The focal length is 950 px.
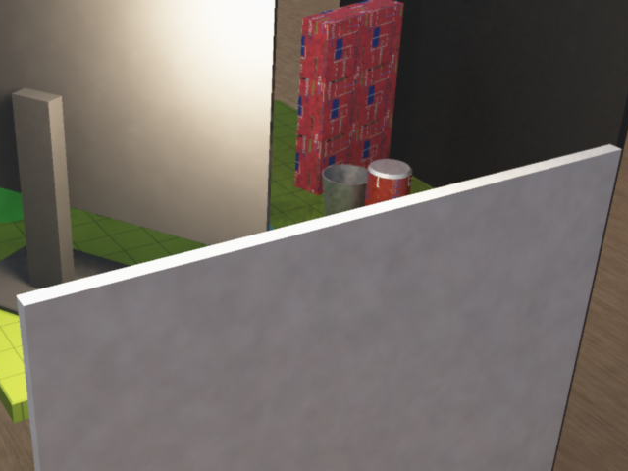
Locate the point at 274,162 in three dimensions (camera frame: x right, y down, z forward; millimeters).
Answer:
(-71, -131, 1705)

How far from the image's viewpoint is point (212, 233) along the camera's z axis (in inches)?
44.43

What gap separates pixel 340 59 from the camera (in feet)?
4.956

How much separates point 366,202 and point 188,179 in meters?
0.381

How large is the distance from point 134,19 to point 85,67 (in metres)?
0.098

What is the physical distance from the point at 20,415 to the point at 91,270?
0.938 feet

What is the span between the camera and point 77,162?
1174 mm

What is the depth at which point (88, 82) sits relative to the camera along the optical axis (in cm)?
111.6

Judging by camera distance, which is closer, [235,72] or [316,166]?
[235,72]

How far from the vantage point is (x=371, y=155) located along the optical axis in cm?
167.8

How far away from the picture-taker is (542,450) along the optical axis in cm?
152.7

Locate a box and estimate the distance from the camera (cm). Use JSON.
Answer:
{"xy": [346, 87], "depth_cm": 155.0}

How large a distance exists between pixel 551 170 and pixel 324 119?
0.424m

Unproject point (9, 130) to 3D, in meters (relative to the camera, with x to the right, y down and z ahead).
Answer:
(-0.387, -0.134, 1.201)

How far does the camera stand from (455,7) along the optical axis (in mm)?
1716

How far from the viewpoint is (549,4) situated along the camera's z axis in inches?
60.50

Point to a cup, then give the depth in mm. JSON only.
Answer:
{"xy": [342, 192], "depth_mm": 1433}

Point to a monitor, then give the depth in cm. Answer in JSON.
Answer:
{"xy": [86, 117], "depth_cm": 113.8}

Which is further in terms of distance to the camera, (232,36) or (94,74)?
(94,74)
